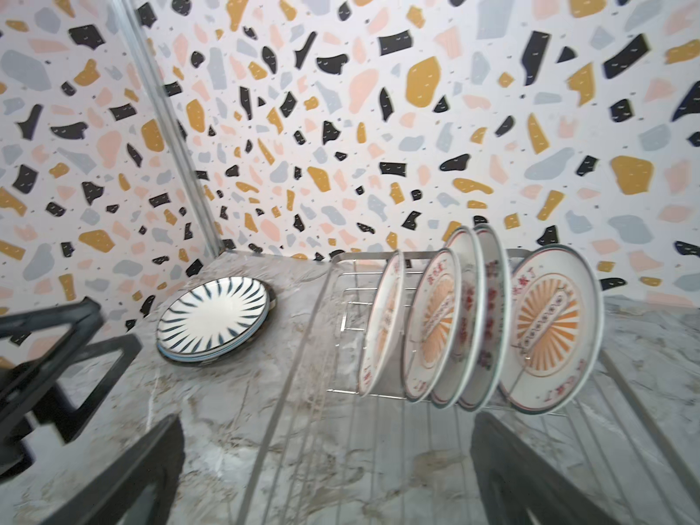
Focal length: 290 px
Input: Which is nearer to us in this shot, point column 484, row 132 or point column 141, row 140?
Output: point column 484, row 132
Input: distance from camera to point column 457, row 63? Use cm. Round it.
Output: roughly 45 cm
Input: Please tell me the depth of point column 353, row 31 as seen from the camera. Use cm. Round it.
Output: roughly 48 cm
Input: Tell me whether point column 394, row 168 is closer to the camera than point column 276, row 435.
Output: no
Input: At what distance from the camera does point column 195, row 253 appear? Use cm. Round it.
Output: roughly 79 cm
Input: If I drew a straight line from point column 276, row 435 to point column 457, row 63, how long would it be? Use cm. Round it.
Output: roughly 56 cm
